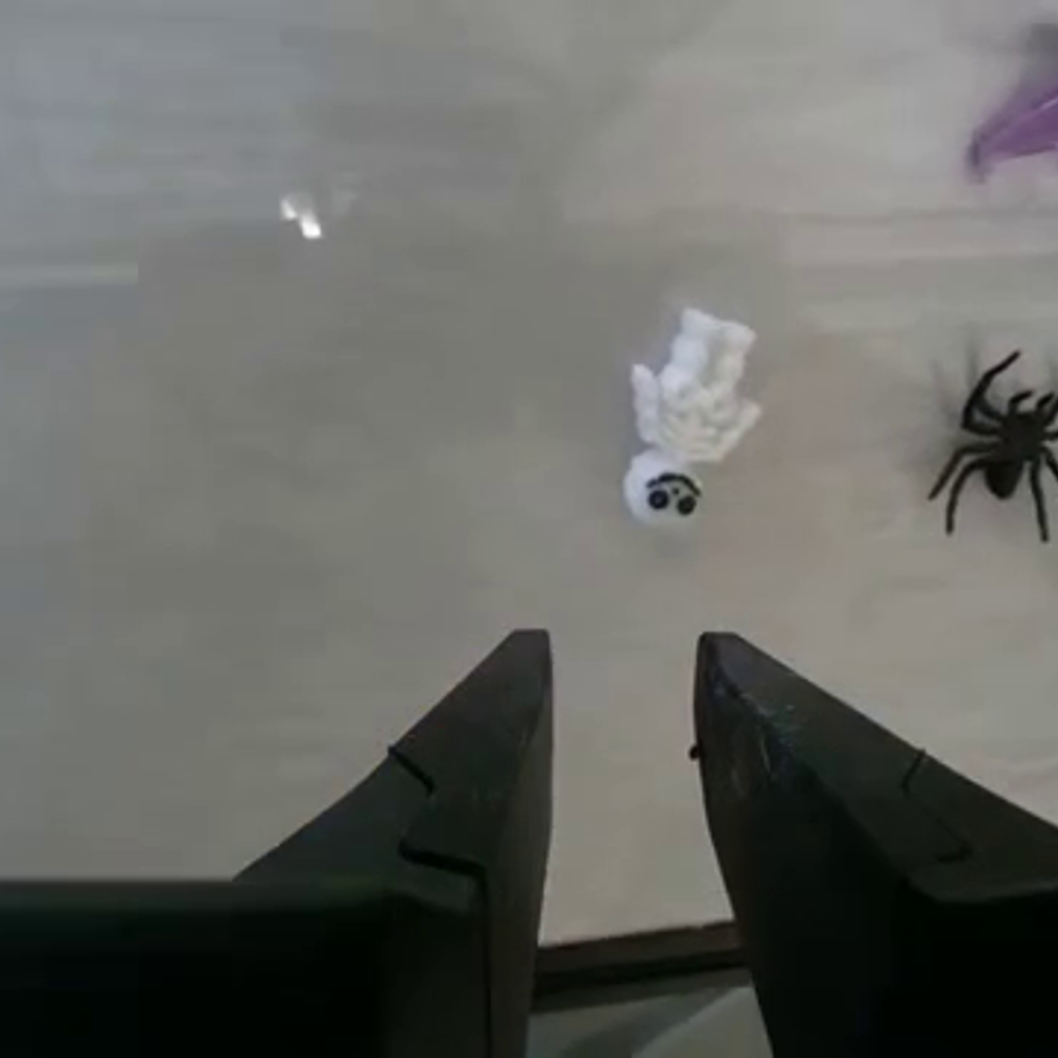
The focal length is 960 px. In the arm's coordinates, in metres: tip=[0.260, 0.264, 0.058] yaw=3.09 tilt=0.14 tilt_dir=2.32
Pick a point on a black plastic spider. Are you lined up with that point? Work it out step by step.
Black plastic spider: pixel (1015, 451)
Going straight down, the gripper lands at: (581, 482)
Error right in the picture ≈ 0.077 m
Error up in the picture ≈ 0.003 m
Picture right, in the arm's axes = (cos(yaw), sin(yaw)) = (cos(3.09), sin(3.09)) = (-0.999, 0.052)
Picture up, in the arm's axes = (-sin(yaw), cos(yaw)) = (-0.052, -0.999)
Move = error right × picture right + error up × picture up = 0.077 × (-0.999, 0.052) + 0.003 × (-0.052, -0.999) = (-0.077, 0.001) m
New position = tip + move = (0.260, 0.264) + (-0.077, 0.001) = (0.183, 0.265) m
Distance to move = √((-0.077)² + 0.001²) = 0.077 m
Lined up (within 0.02 m)? 0.077 ≥ 0.02, so no
